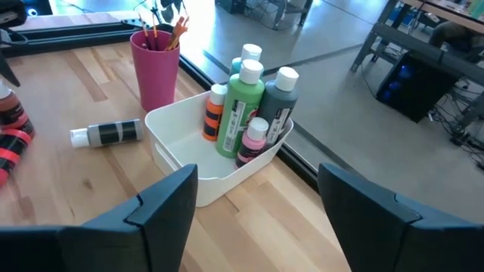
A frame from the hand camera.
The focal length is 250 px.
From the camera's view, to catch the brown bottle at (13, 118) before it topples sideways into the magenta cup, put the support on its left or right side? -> Right
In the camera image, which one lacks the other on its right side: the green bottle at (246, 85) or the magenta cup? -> The green bottle
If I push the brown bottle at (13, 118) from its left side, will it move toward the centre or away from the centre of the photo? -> Toward the centre
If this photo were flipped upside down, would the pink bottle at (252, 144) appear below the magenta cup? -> No
